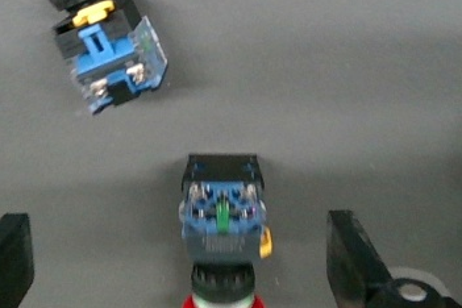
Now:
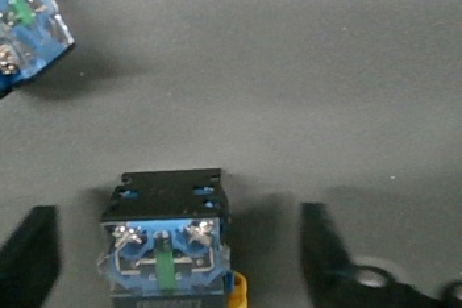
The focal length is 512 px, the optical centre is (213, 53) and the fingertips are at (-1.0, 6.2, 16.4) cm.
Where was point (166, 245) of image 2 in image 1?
[225, 200]
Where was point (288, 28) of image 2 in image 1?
[310, 62]
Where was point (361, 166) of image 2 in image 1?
[351, 156]
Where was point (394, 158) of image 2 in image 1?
[373, 152]
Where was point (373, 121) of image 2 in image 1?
[361, 127]
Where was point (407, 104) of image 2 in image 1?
[385, 117]
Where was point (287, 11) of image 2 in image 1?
[310, 50]
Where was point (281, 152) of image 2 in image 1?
[298, 143]
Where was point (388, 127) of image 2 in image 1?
[371, 131]
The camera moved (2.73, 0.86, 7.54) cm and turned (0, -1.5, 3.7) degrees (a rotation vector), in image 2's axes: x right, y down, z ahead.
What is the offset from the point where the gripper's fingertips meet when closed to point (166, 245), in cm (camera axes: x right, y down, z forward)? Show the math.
Same point in image 1: (225, 200)
Lens distortion: small
With the camera's turn undone = (225, 200) rotated by (0, 1.5, -3.7) degrees = (248, 199)
Disparity in x = 248 - 166 = 82 px
Pixels from centre = 248 - 213 = 35 px
Depth = (focal length * move right - pixels from centre * move ahead) / disparity = (512 * 2.73 - 35 * 7.54) / 82 = (1397.76 - 263.9) / 82 = 1133.86 / 82 = 13.8 cm
Right of the camera = (x - centre x) * depth / focal length = (166 - 213) * 13.8 / 512 = -1.3 cm
Down from the camera = (y - centre y) * depth / focal length = (245 - 53) * 13.8 / 512 = 5.2 cm
From the fingertips = (right, down, depth) - fingertips = (-1.3, 5.2, 13.8) - (-1.0, 6.2, 16.4) = (-0.3, -1.0, -2.6) cm
Between the fingers? maybe
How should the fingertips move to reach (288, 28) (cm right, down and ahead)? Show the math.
Same point in image 1: (310, 62)
Lens distortion: small
With the camera's turn undone = (310, 62) rotated by (0, 1.5, -3.7) degrees = (324, 55)
Disparity in x = 324 - 288 = 36 px
Pixels from centre = 324 - 213 = 111 px
Depth = (focal length * move right - pixels from centre * move ahead) / disparity = (512 * 2.73 - 111 * 7.54) / 36 = (1397.76 - 836.94) / 36 = 560.82 / 36 = 15.6 cm
Right of the camera = (x - centre x) * depth / focal length = (288 - 213) * 15.6 / 512 = 2.3 cm
Down from the camera = (y - centre y) * depth / focal length = (28 - 53) * 15.6 / 512 = -0.8 cm
From the fingertips = (right, down, depth) - fingertips = (2.3, -0.8, 15.6) - (-1.0, 6.2, 16.4) = (3.3, -7.0, -0.8) cm
Between the fingers? no
